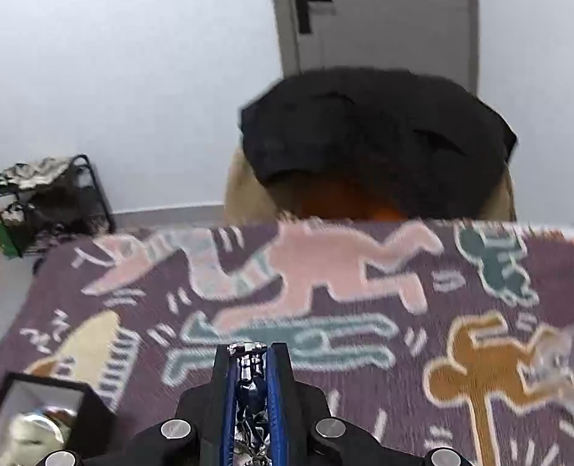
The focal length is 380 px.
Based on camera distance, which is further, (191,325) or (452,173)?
(452,173)

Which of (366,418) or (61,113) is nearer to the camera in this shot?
(366,418)

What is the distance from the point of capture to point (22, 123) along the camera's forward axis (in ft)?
5.167

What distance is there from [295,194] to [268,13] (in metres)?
1.114

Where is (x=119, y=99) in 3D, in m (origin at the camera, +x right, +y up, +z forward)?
(-0.761, 0.638, 1.554)

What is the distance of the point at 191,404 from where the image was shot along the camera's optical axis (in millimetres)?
90

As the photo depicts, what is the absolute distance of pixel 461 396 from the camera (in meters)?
0.288

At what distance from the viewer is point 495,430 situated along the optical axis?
0.254 m

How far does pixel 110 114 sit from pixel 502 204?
5.457 ft

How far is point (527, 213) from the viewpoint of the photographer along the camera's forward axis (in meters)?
1.176

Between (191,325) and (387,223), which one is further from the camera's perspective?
(387,223)

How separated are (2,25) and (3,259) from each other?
1386 millimetres

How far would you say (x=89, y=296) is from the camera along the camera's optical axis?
0.435 m

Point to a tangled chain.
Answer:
(249,393)

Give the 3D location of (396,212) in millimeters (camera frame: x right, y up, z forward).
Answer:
(184, 36, 612)

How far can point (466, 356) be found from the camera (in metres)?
0.323

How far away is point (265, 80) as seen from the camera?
5.025 ft

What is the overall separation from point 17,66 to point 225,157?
1.201 meters
